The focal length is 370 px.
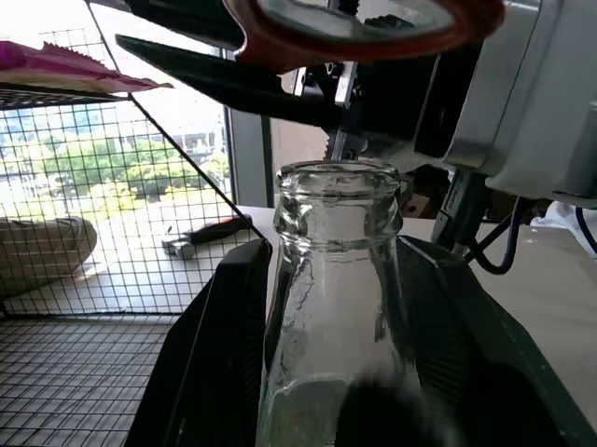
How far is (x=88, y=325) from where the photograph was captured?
35.1 cm

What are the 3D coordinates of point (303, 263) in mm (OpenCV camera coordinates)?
(1, 9, 83)

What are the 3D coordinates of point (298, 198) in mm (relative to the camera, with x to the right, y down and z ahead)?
(0, -6, 82)

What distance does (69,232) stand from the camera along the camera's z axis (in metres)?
0.48

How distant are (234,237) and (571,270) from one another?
43.8 centimetres

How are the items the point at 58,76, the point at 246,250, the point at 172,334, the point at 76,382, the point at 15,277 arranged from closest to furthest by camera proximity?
the point at 172,334 → the point at 246,250 → the point at 58,76 → the point at 76,382 → the point at 15,277

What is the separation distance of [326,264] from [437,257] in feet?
0.08

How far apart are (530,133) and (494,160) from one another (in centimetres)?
1.0

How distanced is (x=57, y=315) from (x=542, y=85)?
44.0 centimetres

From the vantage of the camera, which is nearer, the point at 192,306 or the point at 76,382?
the point at 192,306

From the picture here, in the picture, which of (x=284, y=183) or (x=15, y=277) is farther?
(x=15, y=277)

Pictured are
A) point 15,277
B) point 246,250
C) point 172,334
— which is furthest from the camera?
point 15,277

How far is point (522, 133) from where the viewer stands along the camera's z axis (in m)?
0.09

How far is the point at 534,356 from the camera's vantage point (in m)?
0.06

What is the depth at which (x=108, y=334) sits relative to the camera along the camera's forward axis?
33.5 cm

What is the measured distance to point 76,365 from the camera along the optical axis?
0.961ft

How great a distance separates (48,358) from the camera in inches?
12.00

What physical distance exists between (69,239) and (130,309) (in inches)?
7.02

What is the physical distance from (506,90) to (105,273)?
49.1cm

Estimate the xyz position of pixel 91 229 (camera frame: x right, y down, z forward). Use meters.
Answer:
(-0.294, 0.007, 0.519)

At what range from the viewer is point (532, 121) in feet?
0.29

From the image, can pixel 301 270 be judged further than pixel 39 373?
No

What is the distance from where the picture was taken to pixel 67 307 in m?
0.39
